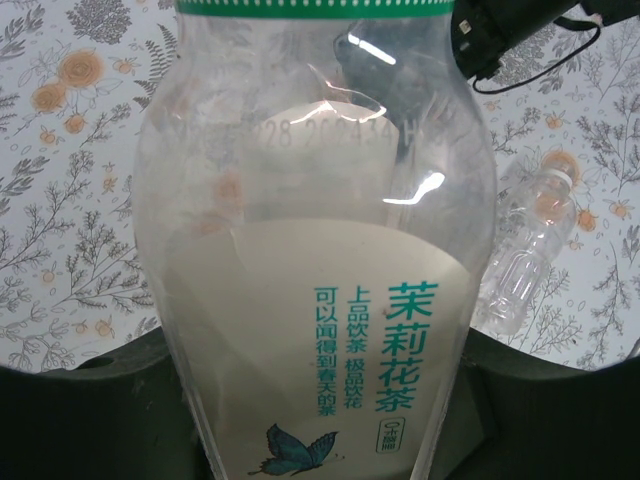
Q: Tell me how far into the scene the spot at x=321, y=329 sits, measured from the camera. (in centimetres)
A: about 6.2 cm
Q: Which is further into the scene, the spot at x=477, y=20 or the spot at x=323, y=404?
A: the spot at x=477, y=20
Q: Straight-line distance, the spot at x=51, y=185 to the spot at x=40, y=74, in centimetres?
A: about 11.6 cm
Q: How far back from the lens is the spot at x=591, y=221, in centimetres?
A: about 38.0 cm
Q: what is distance of the spot at x=84, y=357 to the camera
(in centimetres)
A: about 33.0 cm
